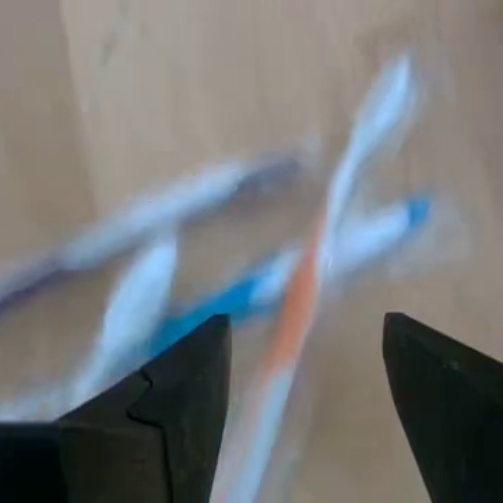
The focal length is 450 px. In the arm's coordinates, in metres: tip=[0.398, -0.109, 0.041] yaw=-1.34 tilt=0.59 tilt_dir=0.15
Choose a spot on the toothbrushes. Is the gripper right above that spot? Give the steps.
Toothbrushes: pixel (295, 285)
Spot straight below the gripper: (287, 337)
Error right in the image ≈ 0.003 m
Error up in the image ≈ 0.017 m
Image right, in the arm's axes = (cos(yaw), sin(yaw)) = (cos(-1.34), sin(-1.34)) = (0.229, -0.973)
Image up, in the arm's axes = (-sin(yaw), cos(yaw)) = (0.973, 0.229)
Move = error right × image right + error up × image up = 0.003 × (0.229, -0.973) + 0.017 × (0.973, 0.229) = (0.017, 0.001) m
Target = tip + move = (0.398, -0.109) + (0.017, 0.001) = (0.415, -0.108) m
Length of the move = √(0.017² + 0.001²) = 0.017 m
Lined up (within 0.02 m)? 0.017 < 0.02, so yes
